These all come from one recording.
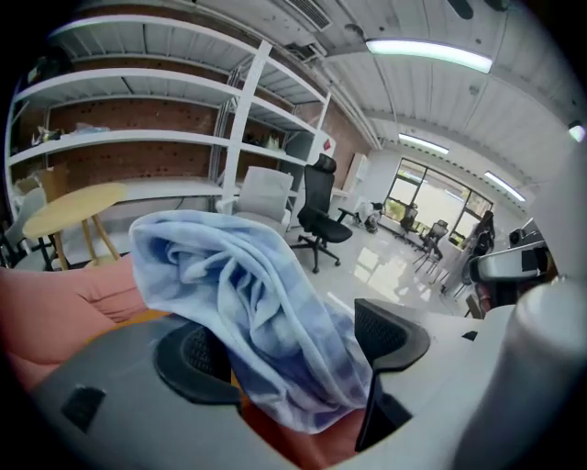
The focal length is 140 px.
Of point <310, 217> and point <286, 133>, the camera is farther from point <286, 133>.
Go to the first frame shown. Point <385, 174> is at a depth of 410 cm.
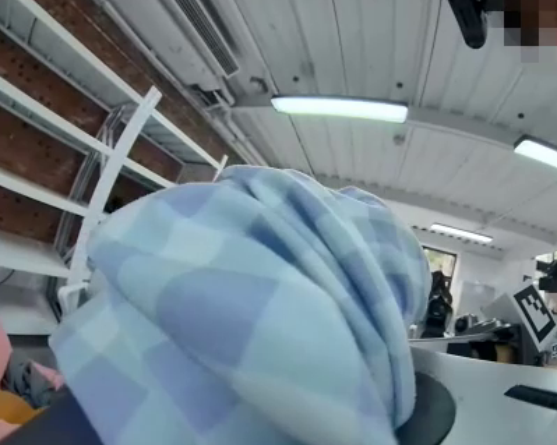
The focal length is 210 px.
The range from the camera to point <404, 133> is 206 cm.
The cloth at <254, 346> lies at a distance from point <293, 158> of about 381 cm.
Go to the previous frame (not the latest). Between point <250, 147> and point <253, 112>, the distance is 56 cm.
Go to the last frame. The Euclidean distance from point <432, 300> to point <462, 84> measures 219 cm.
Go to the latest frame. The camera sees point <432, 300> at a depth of 192 cm.
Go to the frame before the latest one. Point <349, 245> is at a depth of 240 cm.
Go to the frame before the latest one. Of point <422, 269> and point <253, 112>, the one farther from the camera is point <422, 269>.
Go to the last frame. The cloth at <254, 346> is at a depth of 5 cm.
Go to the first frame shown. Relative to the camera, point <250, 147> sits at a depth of 111 cm.
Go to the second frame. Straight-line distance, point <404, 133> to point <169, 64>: 260 cm.
